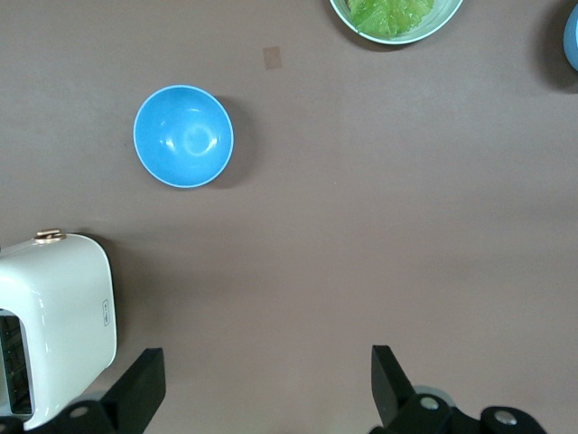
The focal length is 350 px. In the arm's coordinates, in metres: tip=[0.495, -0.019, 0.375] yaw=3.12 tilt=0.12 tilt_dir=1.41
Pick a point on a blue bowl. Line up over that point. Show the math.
Blue bowl: at (183, 128)
Where the gripper would land: (289, 210)
Gap right in the image: about -0.151 m
Gap up in the image: about 0.126 m
Image right, in the arm's axes = (cos(yaw), sin(yaw)) = (cos(3.12), sin(3.12)) = (-1.000, 0.022)
Image up, in the arm's axes = (-sin(yaw), cos(yaw)) = (-0.022, -1.000)
Move = gap right * image right + gap up * image up = -0.151 * (-1.000, 0.022) + 0.126 * (-0.022, -1.000) = (0.148, -0.129) m
Goal = tip + move = (0.495, -0.019) + (0.148, -0.129) = (0.643, -0.148) m
Distance to move = sqrt(0.148^2 + (-0.129)^2) = 0.196 m
Already lined up (within 0.02 m)? 0.196 >= 0.02, so no
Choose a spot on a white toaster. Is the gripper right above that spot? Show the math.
White toaster: at (57, 303)
Where the gripper would land: (289, 210)
Gap right in the image: about -0.287 m
Gap up in the image: about -0.087 m
Image right, in the arm's axes = (cos(yaw), sin(yaw)) = (cos(3.12), sin(3.12)) = (-1.000, 0.022)
Image up, in the arm's axes = (-sin(yaw), cos(yaw)) = (-0.022, -1.000)
Move = gap right * image right + gap up * image up = -0.287 * (-1.000, 0.022) + (-0.087) * (-0.022, -1.000) = (0.289, 0.081) m
Goal = tip + move = (0.495, -0.019) + (0.289, 0.081) = (0.784, 0.062) m
Distance to move = sqrt(0.289^2 + 0.081^2) = 0.300 m
Lined up (within 0.02 m)? 0.300 >= 0.02, so no
